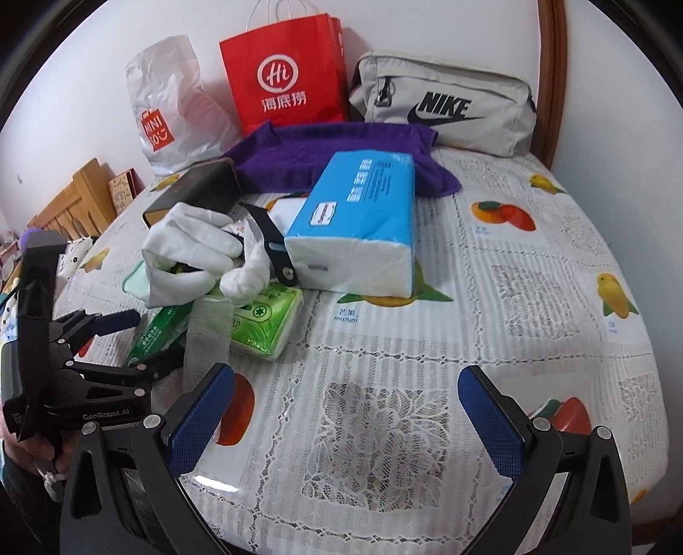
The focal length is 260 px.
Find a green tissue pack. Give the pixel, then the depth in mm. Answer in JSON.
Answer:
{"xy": [265, 316], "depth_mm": 168}

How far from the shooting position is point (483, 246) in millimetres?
230

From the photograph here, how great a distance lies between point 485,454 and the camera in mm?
117

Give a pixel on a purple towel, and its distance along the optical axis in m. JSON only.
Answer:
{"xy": [292, 153], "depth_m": 0.418}

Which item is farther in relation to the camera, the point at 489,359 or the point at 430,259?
the point at 430,259

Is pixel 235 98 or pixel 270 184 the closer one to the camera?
pixel 270 184

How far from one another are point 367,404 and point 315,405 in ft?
0.11

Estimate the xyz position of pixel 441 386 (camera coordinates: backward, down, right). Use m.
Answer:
(-0.151, 0.061, 0.060)

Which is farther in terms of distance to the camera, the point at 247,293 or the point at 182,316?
the point at 182,316

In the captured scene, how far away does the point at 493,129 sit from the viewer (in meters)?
0.35

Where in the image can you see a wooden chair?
[73, 205]

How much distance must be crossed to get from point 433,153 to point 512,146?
174mm

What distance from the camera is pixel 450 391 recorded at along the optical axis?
0.486 ft

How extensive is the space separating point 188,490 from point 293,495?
0.08 meters

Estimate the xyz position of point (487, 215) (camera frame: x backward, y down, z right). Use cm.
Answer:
(-26.1, -8.5, 16.0)

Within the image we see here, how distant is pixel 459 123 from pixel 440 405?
44.8cm

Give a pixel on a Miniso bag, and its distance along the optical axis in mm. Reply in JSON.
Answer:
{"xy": [171, 103], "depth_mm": 334}

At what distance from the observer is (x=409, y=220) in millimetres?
175

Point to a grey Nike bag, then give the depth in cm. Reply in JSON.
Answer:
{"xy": [444, 107], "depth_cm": 35.3}

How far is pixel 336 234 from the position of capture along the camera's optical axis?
6.66 inches

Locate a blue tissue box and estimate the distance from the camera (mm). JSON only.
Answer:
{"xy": [359, 222], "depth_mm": 173}

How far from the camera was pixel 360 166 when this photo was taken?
22.7cm

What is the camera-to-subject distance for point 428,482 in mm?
113
